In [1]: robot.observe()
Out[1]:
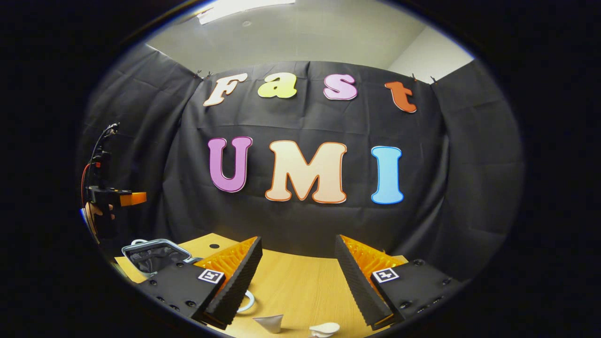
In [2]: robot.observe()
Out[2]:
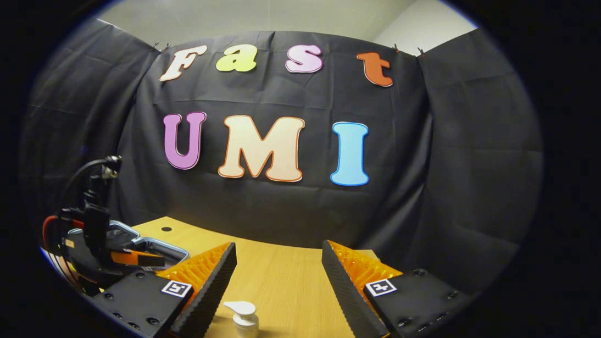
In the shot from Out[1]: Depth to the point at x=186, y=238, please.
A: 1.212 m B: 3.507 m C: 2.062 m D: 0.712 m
D
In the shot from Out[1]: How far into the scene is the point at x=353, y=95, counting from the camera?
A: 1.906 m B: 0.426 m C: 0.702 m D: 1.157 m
C
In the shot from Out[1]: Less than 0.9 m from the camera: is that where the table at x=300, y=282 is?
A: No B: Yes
B
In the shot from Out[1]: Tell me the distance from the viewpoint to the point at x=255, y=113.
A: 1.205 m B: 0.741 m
B
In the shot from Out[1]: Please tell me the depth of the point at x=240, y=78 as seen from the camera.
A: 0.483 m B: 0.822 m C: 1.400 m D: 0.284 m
B
